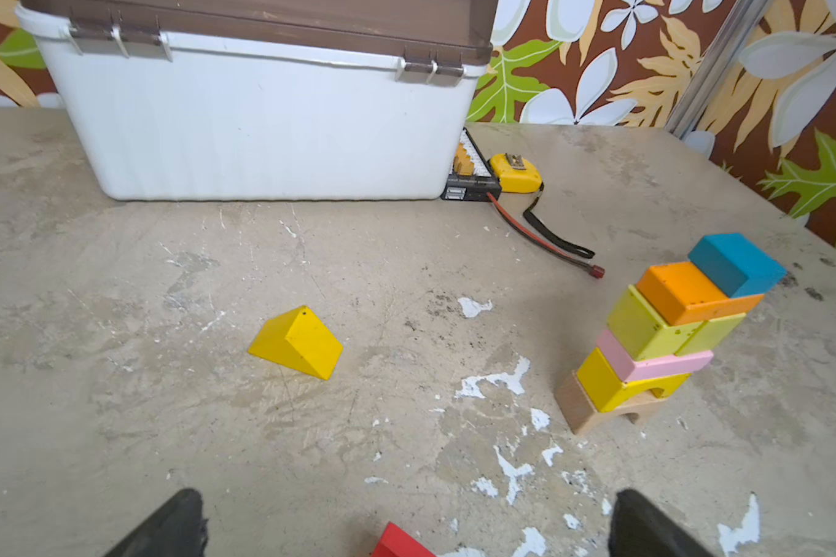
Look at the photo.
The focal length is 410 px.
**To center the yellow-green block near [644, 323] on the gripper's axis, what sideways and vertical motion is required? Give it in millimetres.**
right: 130 and down: 31

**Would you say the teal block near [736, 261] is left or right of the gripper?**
right

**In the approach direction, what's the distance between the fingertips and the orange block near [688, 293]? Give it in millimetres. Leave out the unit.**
120

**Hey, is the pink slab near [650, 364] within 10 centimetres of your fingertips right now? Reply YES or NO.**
NO.

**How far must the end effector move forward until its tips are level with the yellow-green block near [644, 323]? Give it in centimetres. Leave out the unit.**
12.6

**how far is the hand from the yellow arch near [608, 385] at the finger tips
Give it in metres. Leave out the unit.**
0.197

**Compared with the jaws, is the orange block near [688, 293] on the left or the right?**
right

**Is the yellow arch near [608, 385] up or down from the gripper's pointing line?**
down

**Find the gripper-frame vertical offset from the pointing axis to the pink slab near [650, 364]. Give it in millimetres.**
down: 56

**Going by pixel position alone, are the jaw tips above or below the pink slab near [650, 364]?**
Below.

